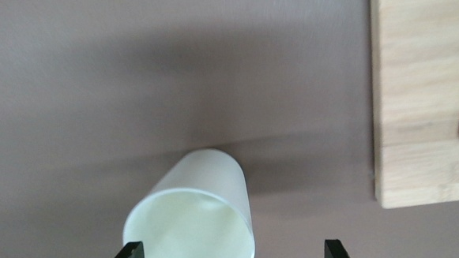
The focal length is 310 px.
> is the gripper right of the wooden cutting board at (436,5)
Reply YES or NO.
NO
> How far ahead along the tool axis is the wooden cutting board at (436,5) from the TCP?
Something like 0.041 meters.
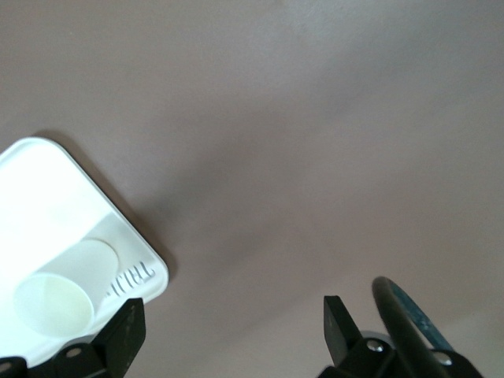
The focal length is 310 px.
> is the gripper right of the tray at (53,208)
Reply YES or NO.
YES
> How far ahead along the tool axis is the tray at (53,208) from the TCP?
Something like 0.175 meters.
